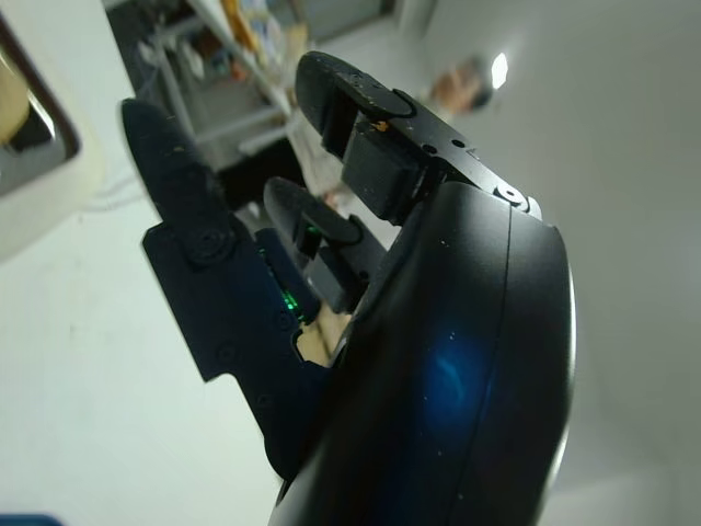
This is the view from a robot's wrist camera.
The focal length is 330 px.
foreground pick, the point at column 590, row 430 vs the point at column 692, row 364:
point at column 692, row 364
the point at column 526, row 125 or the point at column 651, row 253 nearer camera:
point at column 651, row 253
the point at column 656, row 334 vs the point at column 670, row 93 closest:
point at column 670, row 93
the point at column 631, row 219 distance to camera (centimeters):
222
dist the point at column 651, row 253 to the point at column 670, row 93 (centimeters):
100
